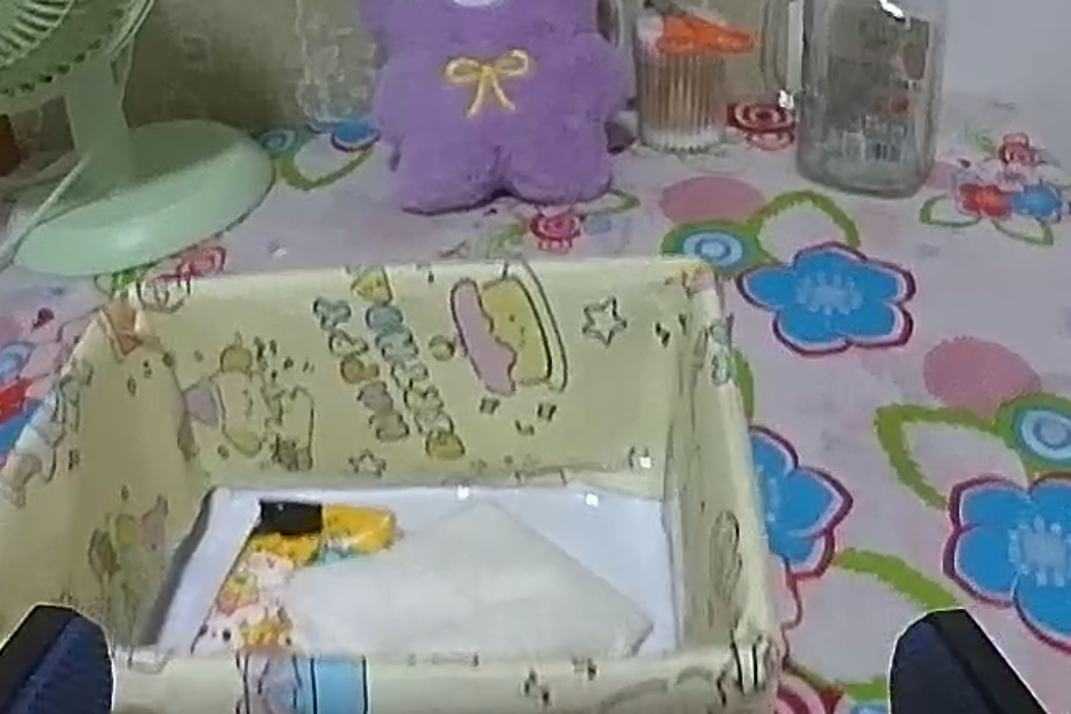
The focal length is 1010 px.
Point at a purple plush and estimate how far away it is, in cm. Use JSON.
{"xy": [501, 84], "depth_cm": 51.5}
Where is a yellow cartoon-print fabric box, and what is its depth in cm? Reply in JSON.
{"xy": [592, 365], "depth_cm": 32.1}
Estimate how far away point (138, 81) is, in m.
0.67
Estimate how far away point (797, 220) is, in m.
0.51
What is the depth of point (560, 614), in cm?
27.6
